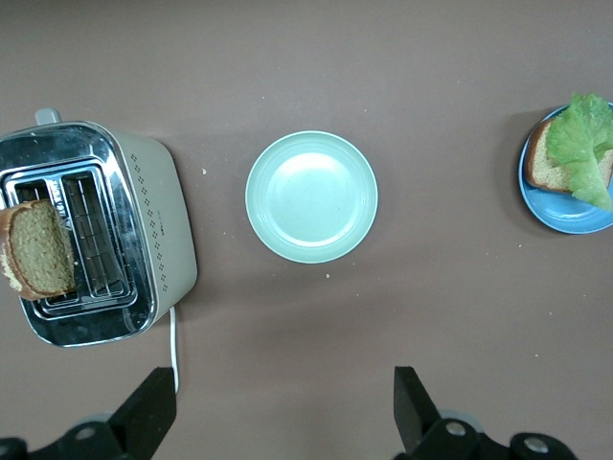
Input: To hold on to the toaster with a single half-width crop, which side should I cut away, left or right?
Output: right
Input: When the toaster is dragged toward the photo's centre, which side of it leads, left or right?
Output: right
